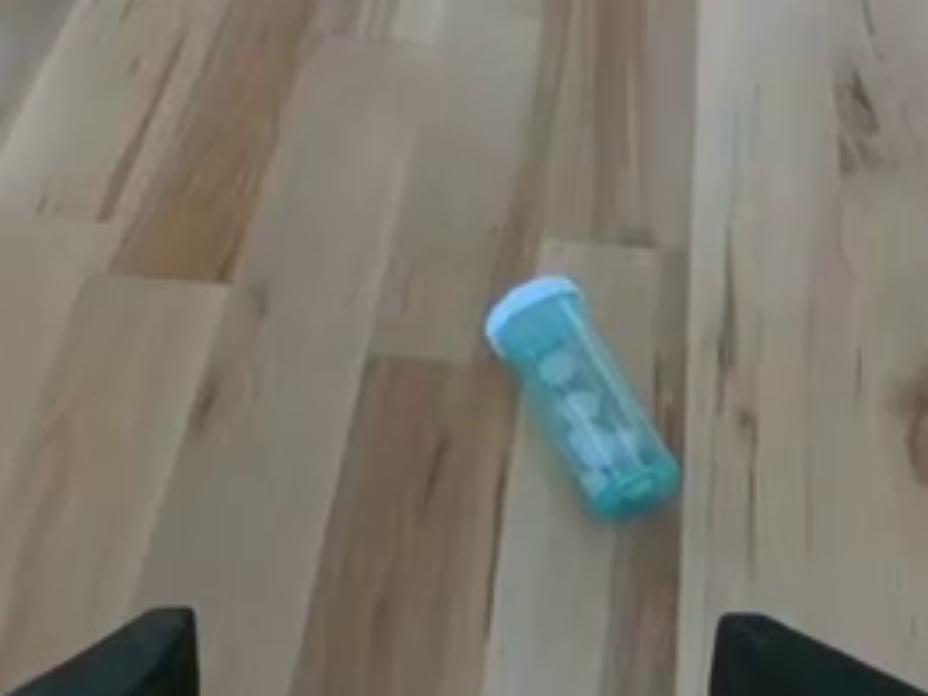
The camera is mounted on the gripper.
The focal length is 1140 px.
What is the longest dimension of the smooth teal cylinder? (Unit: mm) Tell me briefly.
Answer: Somewhere around 67 millimeters.
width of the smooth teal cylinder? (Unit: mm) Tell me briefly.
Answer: Around 25 millimeters across.
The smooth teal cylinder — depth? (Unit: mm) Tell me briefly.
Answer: Around 291 millimeters.
